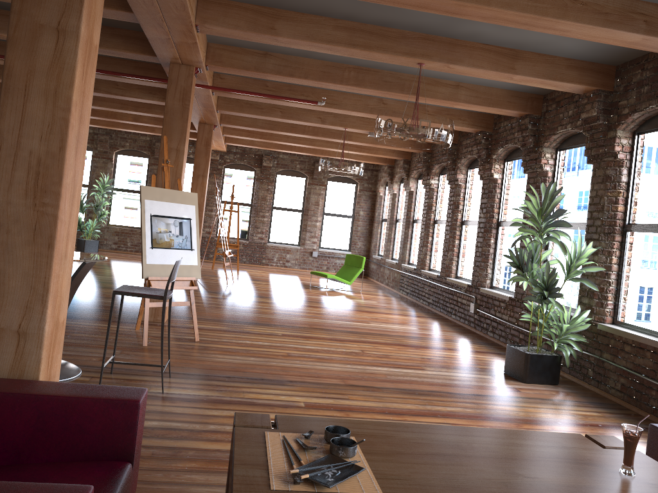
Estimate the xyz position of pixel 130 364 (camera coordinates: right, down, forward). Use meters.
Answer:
(-1.52, 1.11, 4.36)

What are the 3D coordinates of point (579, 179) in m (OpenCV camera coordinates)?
(3.01, -0.49, 6.84)

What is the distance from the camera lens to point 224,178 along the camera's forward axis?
16126 mm

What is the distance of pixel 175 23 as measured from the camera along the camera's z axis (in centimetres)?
530

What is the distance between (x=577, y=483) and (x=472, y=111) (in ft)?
24.3

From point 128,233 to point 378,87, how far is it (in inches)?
417

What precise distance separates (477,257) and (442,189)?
9.30ft

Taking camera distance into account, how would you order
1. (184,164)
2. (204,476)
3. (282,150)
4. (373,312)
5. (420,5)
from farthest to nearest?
1. (282,150)
2. (373,312)
3. (184,164)
4. (420,5)
5. (204,476)

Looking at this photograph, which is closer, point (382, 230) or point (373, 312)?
point (373, 312)

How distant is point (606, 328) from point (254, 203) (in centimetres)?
1158

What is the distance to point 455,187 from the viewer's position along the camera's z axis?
407 inches

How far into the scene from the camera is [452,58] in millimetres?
5734

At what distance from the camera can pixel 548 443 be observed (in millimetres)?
2433

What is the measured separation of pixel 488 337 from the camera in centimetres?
826

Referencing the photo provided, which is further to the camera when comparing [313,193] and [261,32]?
[313,193]

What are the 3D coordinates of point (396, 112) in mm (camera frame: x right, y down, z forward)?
(656, -1048, 5508)

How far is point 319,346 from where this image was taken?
6.45 m

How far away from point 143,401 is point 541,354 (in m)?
4.78

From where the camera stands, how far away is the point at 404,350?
6775mm

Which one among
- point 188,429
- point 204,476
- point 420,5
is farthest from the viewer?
point 420,5

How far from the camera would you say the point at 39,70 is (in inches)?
94.5

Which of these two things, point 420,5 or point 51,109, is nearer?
point 51,109

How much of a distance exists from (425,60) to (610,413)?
371 centimetres
